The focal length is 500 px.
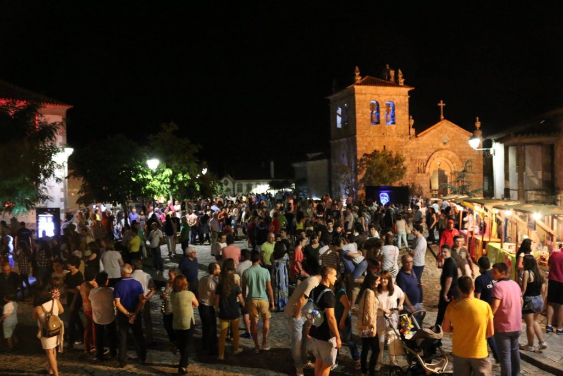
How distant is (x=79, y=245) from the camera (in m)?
13.1

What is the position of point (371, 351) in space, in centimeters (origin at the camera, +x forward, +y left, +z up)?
(707, -127, -231)

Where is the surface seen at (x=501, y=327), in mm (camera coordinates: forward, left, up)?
(6121, -2698, -1704)

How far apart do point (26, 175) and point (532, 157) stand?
643 inches

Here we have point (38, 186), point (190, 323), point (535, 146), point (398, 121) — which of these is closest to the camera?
point (190, 323)

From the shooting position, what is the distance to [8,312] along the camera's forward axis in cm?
788

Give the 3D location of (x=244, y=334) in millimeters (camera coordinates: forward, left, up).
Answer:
(8578, 628, -2511)

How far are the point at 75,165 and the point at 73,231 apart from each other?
13.5m

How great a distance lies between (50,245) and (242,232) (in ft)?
39.6

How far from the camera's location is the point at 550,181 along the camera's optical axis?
57.2 feet

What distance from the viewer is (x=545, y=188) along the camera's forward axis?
17.5m

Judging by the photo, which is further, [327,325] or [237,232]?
[237,232]

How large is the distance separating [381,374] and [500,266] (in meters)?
2.11

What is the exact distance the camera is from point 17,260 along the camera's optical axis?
11859mm

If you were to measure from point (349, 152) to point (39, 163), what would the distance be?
92.9 feet

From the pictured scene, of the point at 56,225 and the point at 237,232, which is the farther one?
the point at 237,232

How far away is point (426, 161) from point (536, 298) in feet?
108

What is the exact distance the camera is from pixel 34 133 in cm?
1409

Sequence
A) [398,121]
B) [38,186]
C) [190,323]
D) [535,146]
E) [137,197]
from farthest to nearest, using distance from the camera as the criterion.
[398,121] → [137,197] → [535,146] → [38,186] → [190,323]

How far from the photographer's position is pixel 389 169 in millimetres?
37281

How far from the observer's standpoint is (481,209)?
49.4 feet

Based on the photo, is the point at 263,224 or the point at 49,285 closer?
the point at 49,285

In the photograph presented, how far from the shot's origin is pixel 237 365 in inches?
282
